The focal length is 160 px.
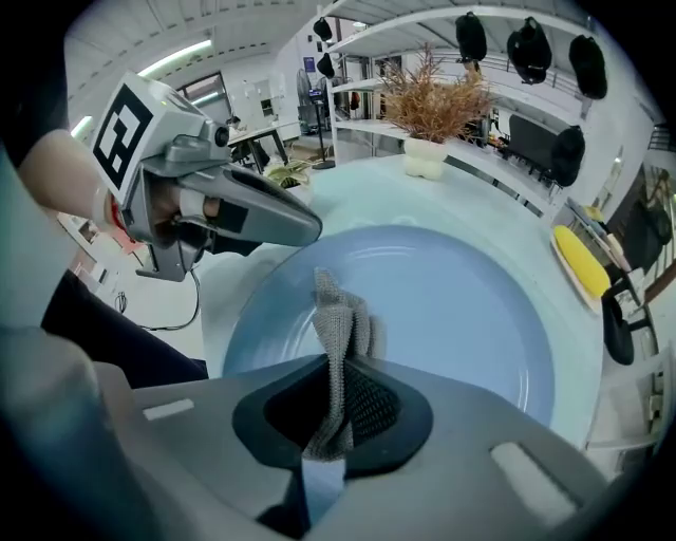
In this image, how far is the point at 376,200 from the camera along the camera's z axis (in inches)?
9.79

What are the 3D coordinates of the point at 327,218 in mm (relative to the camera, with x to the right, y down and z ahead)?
(-12, -83, 229)

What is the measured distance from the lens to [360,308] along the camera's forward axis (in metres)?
0.12

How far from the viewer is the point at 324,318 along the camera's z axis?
0.11 metres

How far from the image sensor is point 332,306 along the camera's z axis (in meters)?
0.11

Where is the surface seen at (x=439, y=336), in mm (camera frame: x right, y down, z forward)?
(89, 54, 117)

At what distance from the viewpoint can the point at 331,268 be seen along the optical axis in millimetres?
151

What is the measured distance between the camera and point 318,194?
0.902 feet

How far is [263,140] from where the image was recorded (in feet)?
9.06

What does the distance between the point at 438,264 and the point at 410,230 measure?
4.6 cm

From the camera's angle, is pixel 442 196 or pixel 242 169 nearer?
pixel 242 169

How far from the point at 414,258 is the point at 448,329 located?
0.08 meters

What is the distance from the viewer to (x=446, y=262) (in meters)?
0.14

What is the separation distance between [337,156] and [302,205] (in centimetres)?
209.7

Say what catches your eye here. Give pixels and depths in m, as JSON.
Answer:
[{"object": "cloth", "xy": [341, 323], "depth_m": 0.107}]

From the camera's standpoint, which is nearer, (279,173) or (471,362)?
(471,362)

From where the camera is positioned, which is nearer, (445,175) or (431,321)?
(431,321)

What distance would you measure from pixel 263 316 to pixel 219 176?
0.10 metres
